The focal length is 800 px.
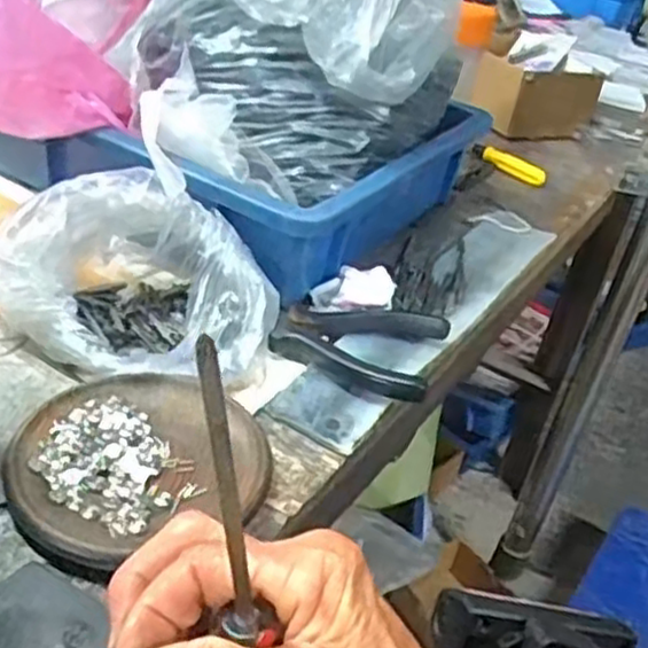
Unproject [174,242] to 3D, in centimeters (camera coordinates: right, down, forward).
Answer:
(-8.6, -4.7, 46.1)

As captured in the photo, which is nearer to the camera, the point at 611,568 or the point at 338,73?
the point at 338,73

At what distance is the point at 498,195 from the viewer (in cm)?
71.7

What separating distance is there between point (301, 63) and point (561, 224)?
0.915 ft

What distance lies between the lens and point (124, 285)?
47.8cm

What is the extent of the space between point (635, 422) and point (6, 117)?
1.38 m

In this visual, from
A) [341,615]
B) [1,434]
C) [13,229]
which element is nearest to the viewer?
[341,615]

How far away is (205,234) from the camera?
0.46m

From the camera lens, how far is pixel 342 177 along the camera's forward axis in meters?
0.54

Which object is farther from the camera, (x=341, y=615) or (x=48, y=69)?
(x=48, y=69)

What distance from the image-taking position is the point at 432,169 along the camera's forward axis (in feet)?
2.04

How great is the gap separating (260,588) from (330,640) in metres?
0.03

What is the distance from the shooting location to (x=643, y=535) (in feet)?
3.73

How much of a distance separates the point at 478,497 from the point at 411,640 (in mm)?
1115

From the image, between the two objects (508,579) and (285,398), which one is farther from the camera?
(508,579)

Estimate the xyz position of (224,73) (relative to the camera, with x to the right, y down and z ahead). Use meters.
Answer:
(-0.066, -0.164, 0.524)

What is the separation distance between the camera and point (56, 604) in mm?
294

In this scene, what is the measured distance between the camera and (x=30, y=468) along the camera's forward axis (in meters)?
0.35

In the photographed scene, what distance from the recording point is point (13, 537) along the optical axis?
1.074 feet

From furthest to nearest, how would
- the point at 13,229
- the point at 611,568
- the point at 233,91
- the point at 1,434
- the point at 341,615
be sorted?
the point at 611,568
the point at 233,91
the point at 13,229
the point at 1,434
the point at 341,615

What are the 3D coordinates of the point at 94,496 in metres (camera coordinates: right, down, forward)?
(-0.100, 0.075, 0.348)

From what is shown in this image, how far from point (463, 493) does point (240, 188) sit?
0.95 metres

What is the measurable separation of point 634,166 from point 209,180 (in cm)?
48.6
